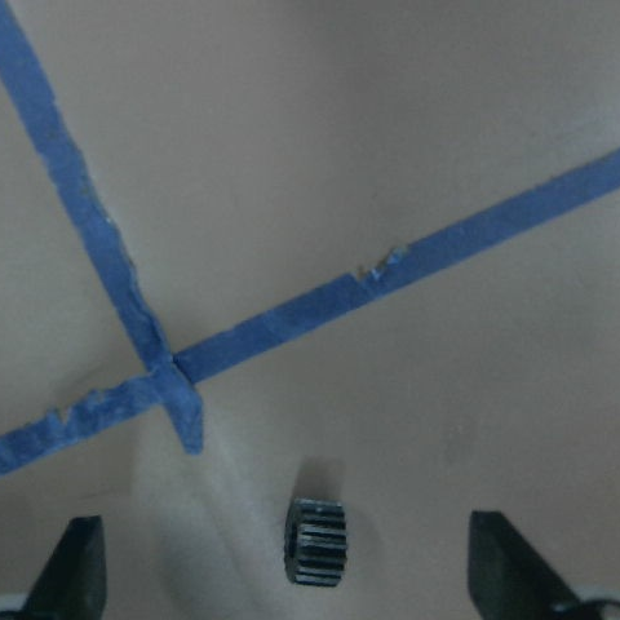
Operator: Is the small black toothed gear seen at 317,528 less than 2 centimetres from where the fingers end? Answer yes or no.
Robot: yes
